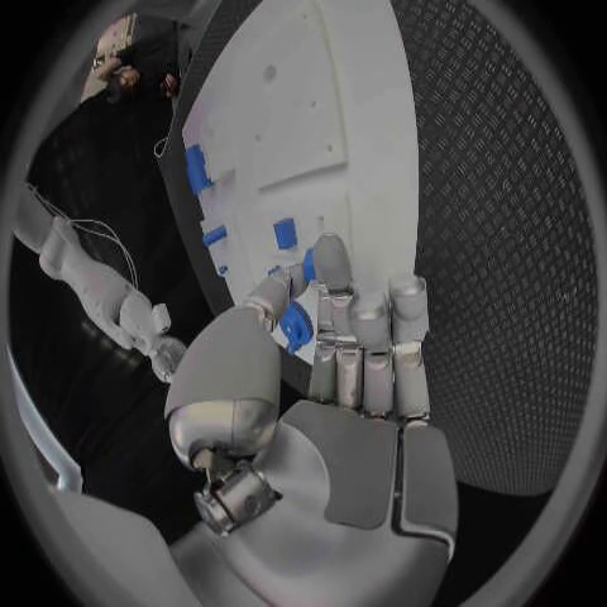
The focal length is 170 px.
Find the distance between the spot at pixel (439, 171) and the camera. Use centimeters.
7.6 cm.
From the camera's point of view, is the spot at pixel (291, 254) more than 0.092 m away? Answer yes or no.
Yes.
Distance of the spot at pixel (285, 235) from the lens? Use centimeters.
15.1 cm.
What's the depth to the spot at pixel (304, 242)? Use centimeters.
16.0 cm.
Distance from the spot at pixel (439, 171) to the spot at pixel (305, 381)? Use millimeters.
344 mm.
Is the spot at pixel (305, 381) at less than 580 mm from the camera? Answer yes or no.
Yes.
